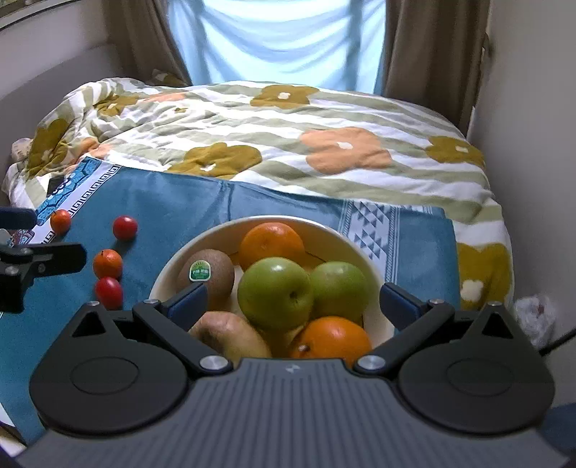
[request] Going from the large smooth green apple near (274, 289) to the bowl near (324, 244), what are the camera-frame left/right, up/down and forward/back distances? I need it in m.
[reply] 0.043 right, 0.022 up, 0.086 forward
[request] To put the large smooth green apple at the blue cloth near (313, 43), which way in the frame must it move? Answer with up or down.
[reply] up
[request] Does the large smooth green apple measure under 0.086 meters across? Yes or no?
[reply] Yes
